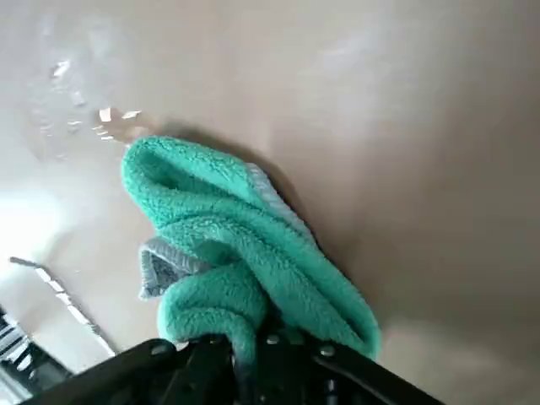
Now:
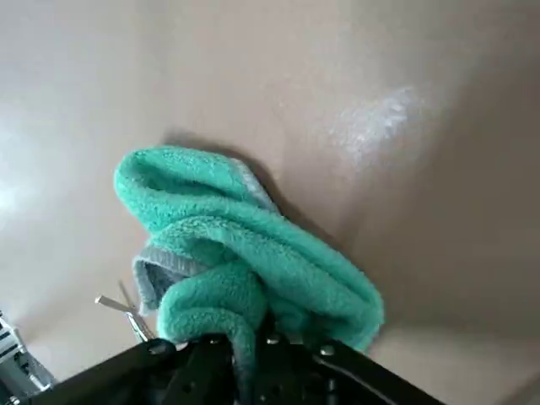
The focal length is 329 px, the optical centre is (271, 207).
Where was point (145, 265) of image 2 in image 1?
moved
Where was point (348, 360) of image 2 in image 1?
on the gripper
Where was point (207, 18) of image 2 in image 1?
out of view
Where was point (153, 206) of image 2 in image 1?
moved
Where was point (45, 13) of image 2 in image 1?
out of view
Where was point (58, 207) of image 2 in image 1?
out of view
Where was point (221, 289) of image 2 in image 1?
moved
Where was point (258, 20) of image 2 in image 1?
out of view
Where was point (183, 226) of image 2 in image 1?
moved
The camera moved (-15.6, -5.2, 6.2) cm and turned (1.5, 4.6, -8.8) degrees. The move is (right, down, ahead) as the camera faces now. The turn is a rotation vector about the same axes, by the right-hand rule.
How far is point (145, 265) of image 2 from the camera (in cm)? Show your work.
Match in image 1: it moved, so can't triangulate
Estimated depth ≈ 14.1 cm
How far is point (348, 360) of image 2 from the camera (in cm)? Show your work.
Match in image 1: it moves with the camera, so can't triangulate
Estimated depth ≈ 9.7 cm
